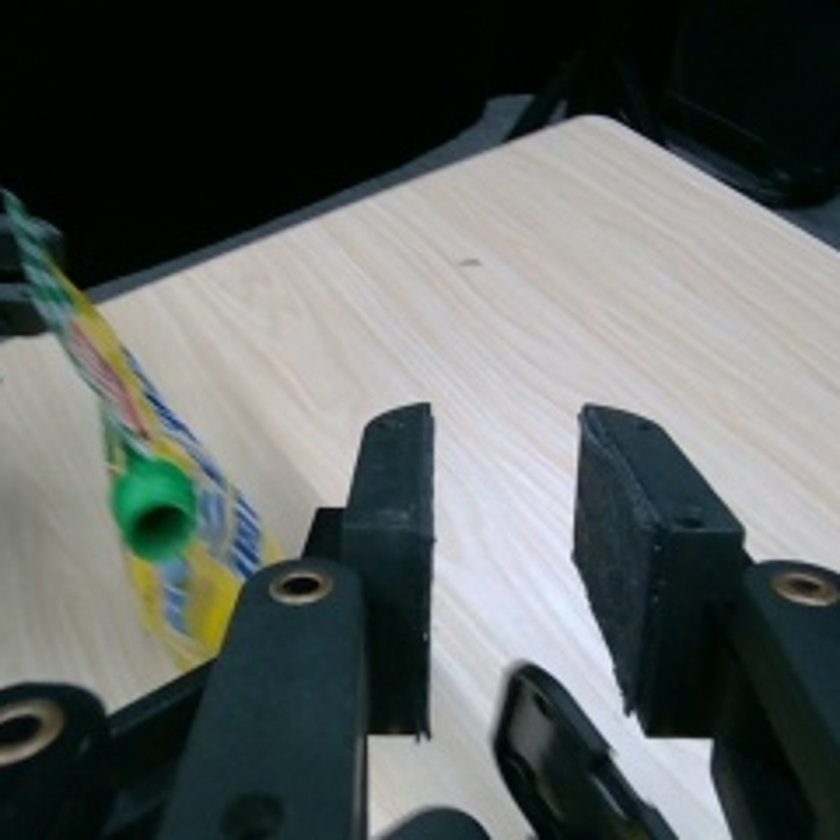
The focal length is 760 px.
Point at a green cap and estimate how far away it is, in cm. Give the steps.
Location: (155, 505)
Endpoints: (154, 460), (154, 558)
Apparent size = 558 - 460 = 98 px
True size ~ 2.3 cm
Distance = focal length * true size / apparent size = 760 * 2.3 / 98 = 17.8 cm
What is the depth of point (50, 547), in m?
0.387
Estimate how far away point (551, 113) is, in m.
1.503
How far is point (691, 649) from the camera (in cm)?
7.4
